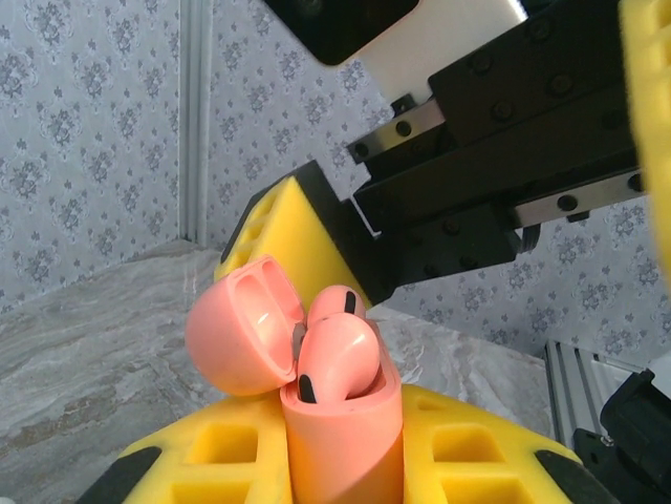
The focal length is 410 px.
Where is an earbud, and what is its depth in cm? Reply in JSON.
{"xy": [339, 359], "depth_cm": 7.1}
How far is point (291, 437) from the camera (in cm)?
6.9
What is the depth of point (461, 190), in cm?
11.6
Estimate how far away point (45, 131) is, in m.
0.558
